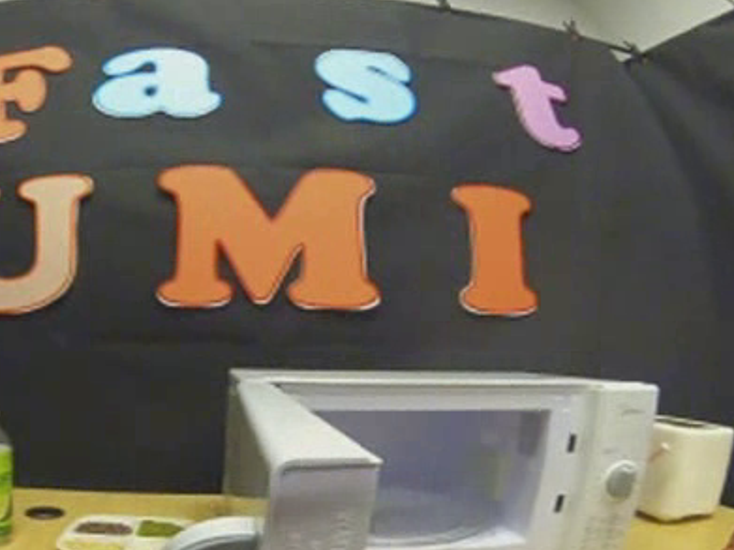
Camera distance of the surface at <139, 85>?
114.9 cm
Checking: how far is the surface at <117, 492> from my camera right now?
98.0 cm
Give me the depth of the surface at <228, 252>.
109.0 cm
